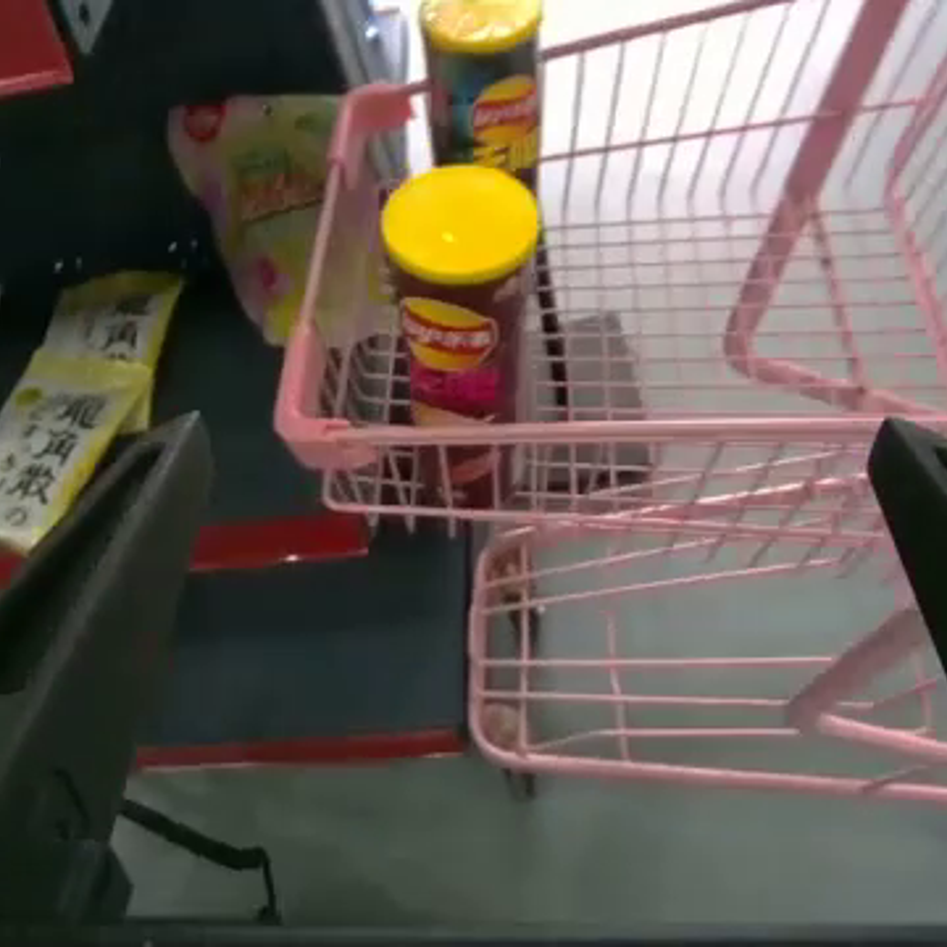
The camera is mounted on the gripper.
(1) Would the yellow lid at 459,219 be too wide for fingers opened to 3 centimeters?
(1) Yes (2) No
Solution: 1
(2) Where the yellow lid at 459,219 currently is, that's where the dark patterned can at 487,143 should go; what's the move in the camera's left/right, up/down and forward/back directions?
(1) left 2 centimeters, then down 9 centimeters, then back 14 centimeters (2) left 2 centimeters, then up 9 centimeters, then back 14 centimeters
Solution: 1
